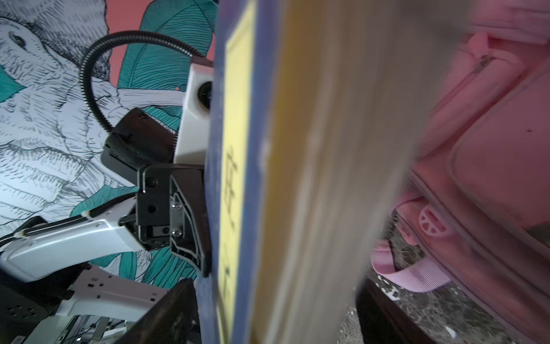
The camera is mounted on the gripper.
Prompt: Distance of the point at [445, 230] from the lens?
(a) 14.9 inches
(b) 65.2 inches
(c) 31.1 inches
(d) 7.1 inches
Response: (d) 7.1 inches

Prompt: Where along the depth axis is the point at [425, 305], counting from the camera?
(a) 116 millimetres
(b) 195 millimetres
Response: (b) 195 millimetres

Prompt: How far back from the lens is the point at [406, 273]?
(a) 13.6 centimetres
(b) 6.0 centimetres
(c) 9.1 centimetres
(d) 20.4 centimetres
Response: (d) 20.4 centimetres

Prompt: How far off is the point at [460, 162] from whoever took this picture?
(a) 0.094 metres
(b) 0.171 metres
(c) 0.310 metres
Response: (b) 0.171 metres

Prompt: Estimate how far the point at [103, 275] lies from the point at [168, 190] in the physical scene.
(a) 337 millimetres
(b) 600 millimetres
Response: (a) 337 millimetres

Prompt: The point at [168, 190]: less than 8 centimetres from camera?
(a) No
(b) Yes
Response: (a) No

